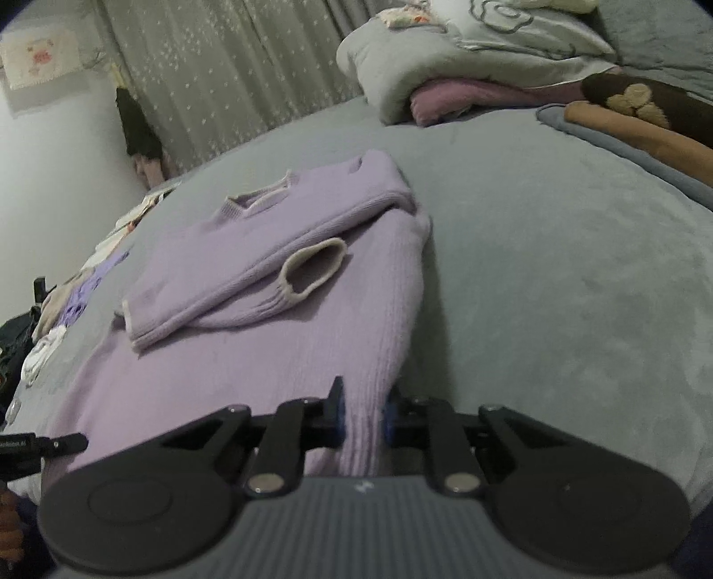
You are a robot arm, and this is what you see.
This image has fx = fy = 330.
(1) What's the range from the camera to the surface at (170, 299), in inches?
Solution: 12.1 in
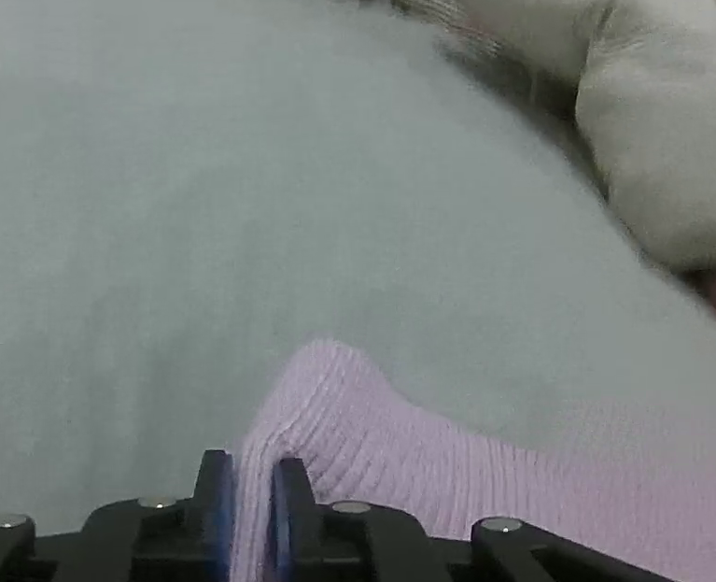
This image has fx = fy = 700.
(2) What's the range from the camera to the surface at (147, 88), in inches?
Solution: 20.3 in
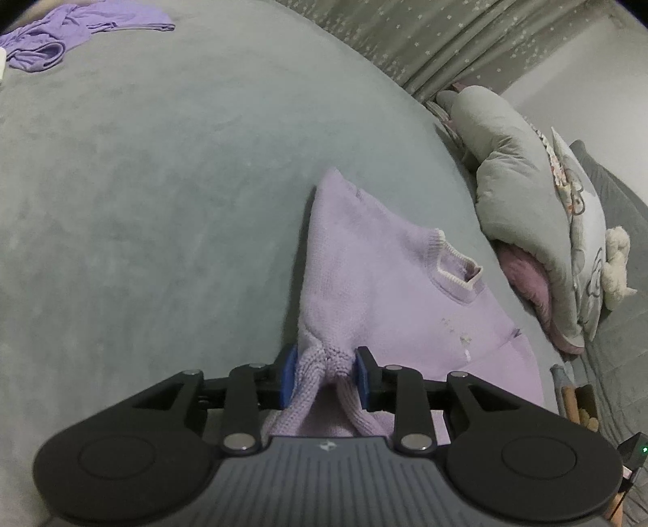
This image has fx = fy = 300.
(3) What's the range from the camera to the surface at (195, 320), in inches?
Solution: 6.2 in
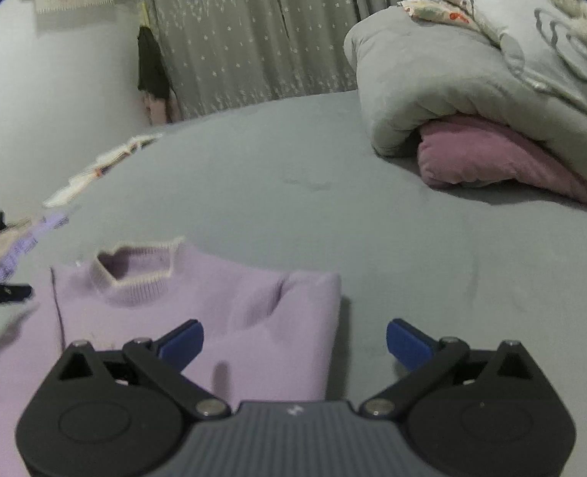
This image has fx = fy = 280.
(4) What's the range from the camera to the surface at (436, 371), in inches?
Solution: 2.6 in
